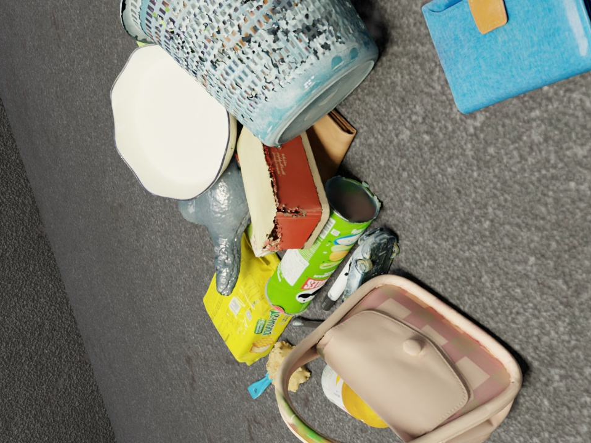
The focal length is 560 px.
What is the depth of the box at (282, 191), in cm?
66.7
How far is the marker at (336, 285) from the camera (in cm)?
75.1
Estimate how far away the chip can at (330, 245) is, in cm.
73.1
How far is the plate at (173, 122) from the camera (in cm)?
74.9
